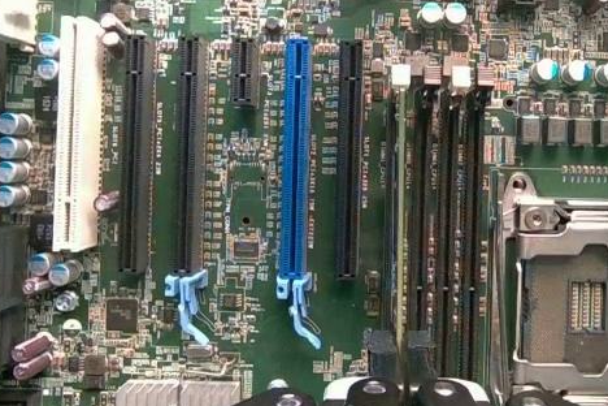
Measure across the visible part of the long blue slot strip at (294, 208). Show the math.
Real size ~ 10.9 cm
Edges: (289, 39), (299, 335)
Size in pixels = sqrt((299 - 289)**2 + (335 - 39)**2) = 296 px
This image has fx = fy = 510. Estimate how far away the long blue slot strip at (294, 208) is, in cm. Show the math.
Depth = focal length * real size / size in pixels = 510 * 10.9 / 296 = 18.8 cm
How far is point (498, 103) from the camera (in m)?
0.205
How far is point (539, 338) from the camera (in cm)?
20.0
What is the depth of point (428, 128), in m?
0.201
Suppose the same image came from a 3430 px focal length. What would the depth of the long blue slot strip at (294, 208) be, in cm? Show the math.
Depth = focal length * real size / size in pixels = 3430 * 10.9 / 296 = 126.3 cm
